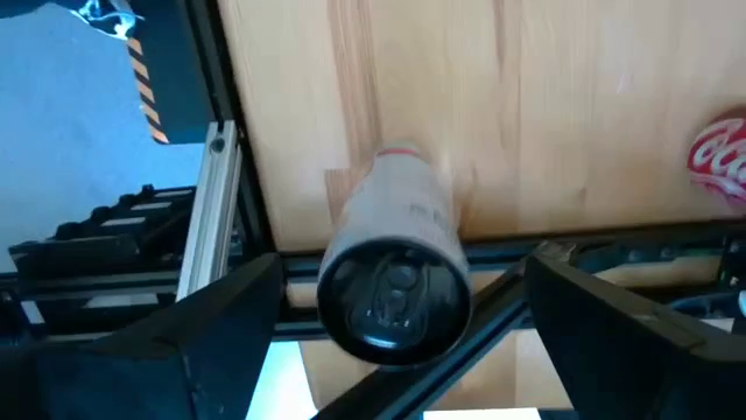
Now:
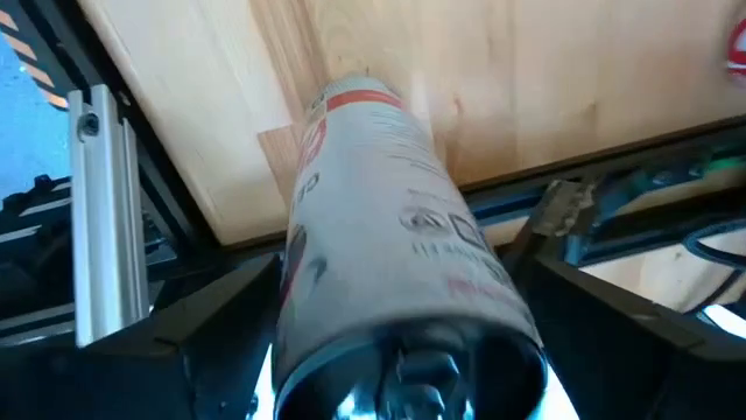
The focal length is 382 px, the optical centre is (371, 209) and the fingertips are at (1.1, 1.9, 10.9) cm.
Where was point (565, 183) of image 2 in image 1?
[553, 244]
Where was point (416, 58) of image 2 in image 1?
[445, 136]
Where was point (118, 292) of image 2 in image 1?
[210, 262]
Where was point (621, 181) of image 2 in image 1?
[600, 250]
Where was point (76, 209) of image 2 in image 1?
[198, 197]
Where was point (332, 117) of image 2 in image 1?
[380, 159]
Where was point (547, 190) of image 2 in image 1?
[536, 248]
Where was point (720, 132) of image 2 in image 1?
[690, 225]
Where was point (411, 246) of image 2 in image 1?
[408, 214]
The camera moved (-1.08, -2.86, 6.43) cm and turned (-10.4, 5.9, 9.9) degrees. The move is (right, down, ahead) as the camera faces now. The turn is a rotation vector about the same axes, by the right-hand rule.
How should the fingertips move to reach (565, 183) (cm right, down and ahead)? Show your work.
In image 1: (553, 244)
Lens distortion: small
Without the rotation = (553, 244) rotated by (10.4, -5.9, -9.9) degrees = (505, 147)
Parallax in x = 505 - 565 = -60 px
Pixels from centre = 505 - 371 = 134 px
Depth = (focal length * move right - pixels from centre * move ahead) / parallax = (382 * (-1.08) - 134 * 6.43) / (-60) = (-412.56 - 861.62) / (-60) = -1274.18 / (-60) = 21.2 cm
Right of the camera = (x - centre x) * depth / focal length = (565 - 371) * 21.2 / 382 = 10.8 cm
Down from the camera = (y - centre y) * depth / focal length = (183 - 209) * 21.2 / 382 = -1.4 cm
Offset = (right, down, depth) - fingertips = (10.8, -1.4, 21.2) - (1.1, 1.9, 10.9) = (9.7, -3.3, 10.3) cm
Would closing now pinch that exact spot? no
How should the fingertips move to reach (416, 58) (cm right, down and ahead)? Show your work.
In image 1: (445, 136)
Lens distortion: small
Without the rotation = (445, 136) rotated by (10.4, -5.9, -9.9) degrees = (388, 53)
Parallax in x = 388 - 416 = -28 px
Pixels from centre = 388 - 371 = 17 px
Depth = (focal length * move right - pixels from centre * move ahead) / parallax = (382 * (-1.08) - 17 * 6.43) / (-28) = (-412.56 - 109.31) / (-28) = -521.87 / (-28) = 18.6 cm
Right of the camera = (x - centre x) * depth / focal length = (416 - 371) * 18.6 / 382 = 2.2 cm
Down from the camera = (y - centre y) * depth / focal length = (58 - 209) * 18.6 / 382 = -7.4 cm
Offset = (right, down, depth) - fingertips = (2.2, -7.4, 18.6) - (1.1, 1.9, 10.9) = (1.1, -9.3, 7.7) cm
Would closing now pinch that exact spot? no
